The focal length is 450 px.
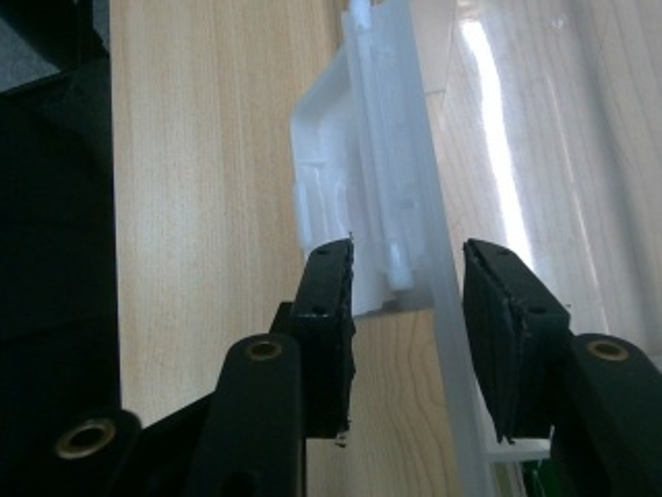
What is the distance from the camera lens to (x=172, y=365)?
190mm

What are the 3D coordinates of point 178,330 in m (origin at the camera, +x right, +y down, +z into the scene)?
(-0.062, 0.034, 0.192)

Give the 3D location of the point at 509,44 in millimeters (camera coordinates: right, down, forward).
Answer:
(77, -88, 186)

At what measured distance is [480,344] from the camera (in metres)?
0.088

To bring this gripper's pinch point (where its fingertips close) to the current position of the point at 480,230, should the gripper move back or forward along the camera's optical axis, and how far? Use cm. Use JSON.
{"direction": "forward", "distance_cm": 6.4}

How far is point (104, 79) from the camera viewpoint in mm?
331

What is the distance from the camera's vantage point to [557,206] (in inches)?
6.72

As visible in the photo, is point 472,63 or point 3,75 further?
point 3,75

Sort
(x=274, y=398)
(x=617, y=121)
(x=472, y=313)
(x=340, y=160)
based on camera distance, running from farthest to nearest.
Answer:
1. (x=617, y=121)
2. (x=340, y=160)
3. (x=472, y=313)
4. (x=274, y=398)

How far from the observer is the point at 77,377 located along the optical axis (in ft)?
0.775

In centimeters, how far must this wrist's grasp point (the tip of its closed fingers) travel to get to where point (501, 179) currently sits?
9.0

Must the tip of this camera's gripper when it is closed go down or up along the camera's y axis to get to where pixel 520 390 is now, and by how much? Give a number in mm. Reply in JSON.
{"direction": "down", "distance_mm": 17}

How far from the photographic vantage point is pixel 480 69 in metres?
0.187

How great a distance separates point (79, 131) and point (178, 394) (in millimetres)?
204

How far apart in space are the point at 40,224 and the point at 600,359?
26.4cm

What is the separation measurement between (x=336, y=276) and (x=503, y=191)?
115 millimetres

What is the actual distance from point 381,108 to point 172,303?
0.146m

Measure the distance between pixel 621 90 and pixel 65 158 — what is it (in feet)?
0.962

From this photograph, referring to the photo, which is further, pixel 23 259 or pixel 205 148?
pixel 23 259

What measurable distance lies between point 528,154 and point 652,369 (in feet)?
0.433

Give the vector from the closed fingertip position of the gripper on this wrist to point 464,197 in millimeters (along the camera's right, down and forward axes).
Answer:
(35, -27, 67)

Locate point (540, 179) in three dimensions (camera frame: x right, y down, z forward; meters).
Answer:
(0.085, -0.028, 0.174)

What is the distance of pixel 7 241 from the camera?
232mm

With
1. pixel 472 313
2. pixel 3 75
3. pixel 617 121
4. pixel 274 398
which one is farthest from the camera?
pixel 3 75

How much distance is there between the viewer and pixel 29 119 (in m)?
0.280

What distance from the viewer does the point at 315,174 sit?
126 mm
